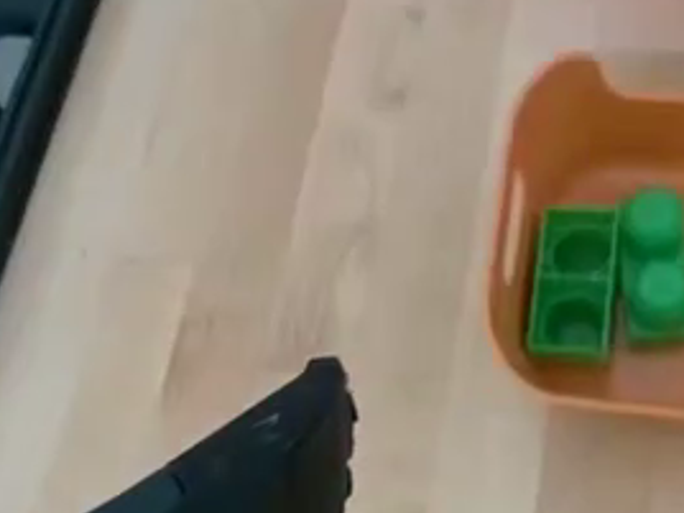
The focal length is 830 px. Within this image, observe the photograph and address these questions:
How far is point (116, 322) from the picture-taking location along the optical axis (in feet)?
1.430

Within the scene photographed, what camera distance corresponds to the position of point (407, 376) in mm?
377

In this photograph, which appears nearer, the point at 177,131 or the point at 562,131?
the point at 562,131

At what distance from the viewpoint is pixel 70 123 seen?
1.617 feet

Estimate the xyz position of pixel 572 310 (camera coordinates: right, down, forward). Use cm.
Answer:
(9.5, 2.2, 32.9)

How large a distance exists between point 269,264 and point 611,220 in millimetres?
172

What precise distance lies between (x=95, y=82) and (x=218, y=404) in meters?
0.211

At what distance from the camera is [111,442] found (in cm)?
41.3

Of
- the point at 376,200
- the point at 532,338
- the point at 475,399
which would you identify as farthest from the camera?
the point at 376,200

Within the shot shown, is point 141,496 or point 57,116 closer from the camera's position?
point 141,496

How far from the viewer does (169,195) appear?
45.4 centimetres

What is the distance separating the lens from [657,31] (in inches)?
15.67

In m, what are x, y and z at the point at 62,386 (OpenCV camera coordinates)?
(-0.137, 0.065, 0.432)

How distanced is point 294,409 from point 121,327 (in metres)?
0.357

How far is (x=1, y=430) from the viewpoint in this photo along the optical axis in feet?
1.424

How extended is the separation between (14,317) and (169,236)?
0.304 feet

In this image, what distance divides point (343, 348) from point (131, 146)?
175mm

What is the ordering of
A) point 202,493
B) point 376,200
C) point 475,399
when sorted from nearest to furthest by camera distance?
point 202,493 → point 475,399 → point 376,200

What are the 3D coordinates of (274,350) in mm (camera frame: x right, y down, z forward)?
(-31, 45, 403)

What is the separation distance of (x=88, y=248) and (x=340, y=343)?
0.154 metres

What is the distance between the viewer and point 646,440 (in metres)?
0.333

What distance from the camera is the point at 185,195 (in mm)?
451
